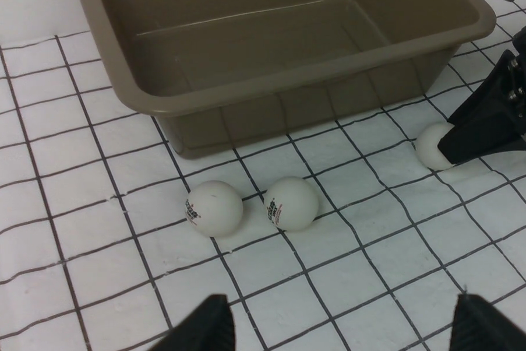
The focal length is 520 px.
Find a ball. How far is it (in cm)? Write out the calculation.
Pixel: (215, 209)
Opposite edges: (185, 209), (243, 209)
Apparent size = 243 − 185 = 58 px
Actual size ≈ 3.9 cm
Distance from the camera = focal length × actual size ÷ apparent size = 520 × 3.9 ÷ 58 = 35.0 cm
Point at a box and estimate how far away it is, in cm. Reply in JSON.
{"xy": [249, 60], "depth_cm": 50.9}
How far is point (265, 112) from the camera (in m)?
0.400
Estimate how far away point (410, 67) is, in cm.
42.9
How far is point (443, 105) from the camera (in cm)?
50.5
